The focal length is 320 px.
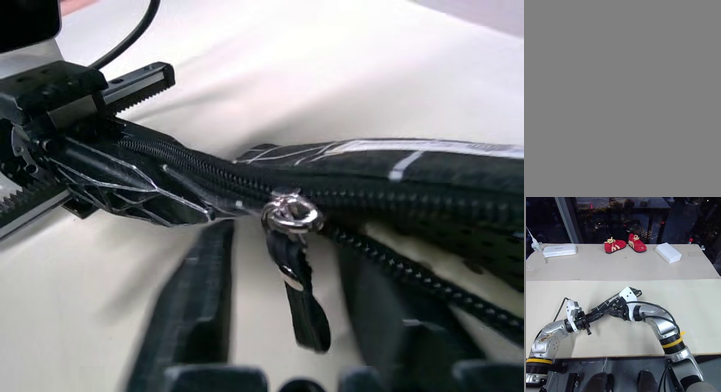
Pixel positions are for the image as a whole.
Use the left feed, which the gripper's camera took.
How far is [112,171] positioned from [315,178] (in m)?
0.074

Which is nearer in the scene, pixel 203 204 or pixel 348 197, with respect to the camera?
pixel 348 197

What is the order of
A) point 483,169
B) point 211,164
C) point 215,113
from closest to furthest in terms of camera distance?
point 483,169, point 211,164, point 215,113

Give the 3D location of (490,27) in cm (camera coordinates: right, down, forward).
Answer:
(18.5, -13.4, 25.3)

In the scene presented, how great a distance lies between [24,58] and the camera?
125 mm

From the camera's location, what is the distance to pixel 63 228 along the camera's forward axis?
20.6 cm

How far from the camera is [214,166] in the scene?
3.43 inches

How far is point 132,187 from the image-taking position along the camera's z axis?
0.353ft

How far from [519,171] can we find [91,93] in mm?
139

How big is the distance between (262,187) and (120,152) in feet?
0.205

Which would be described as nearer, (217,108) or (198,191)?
(198,191)

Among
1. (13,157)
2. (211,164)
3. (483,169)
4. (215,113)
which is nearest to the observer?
(483,169)

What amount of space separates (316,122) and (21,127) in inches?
6.53

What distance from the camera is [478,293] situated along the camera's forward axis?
61 mm

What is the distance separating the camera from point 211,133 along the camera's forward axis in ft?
0.774

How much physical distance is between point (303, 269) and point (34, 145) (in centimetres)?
10.6

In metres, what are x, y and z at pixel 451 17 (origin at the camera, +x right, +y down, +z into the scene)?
(0.166, -0.153, 0.273)

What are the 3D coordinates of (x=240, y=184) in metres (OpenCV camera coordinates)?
(-0.004, -0.003, 0.078)

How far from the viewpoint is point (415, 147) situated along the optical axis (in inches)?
2.71

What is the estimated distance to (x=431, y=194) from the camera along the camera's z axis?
0.060 meters

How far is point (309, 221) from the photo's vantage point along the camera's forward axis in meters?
0.067

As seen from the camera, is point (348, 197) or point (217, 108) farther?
point (217, 108)

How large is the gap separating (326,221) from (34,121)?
0.109 m
